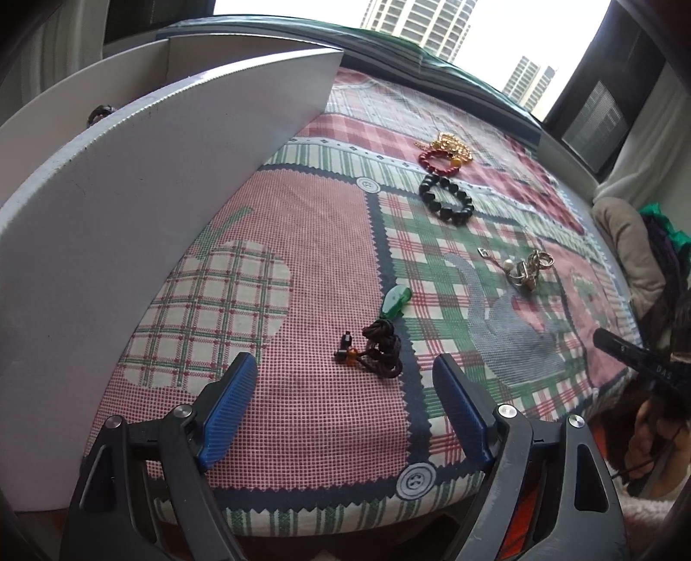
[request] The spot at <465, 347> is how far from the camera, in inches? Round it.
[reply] Approximately 6 inches.
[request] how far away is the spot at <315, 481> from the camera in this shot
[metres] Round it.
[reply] 0.10 metres or so.
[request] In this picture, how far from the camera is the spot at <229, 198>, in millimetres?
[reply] The depth is 176 millimetres.
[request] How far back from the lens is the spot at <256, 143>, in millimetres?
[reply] Approximately 176 millimetres.
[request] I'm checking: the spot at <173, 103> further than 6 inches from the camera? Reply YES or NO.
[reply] NO
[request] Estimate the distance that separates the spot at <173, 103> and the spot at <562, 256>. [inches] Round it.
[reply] 18 inches or so.
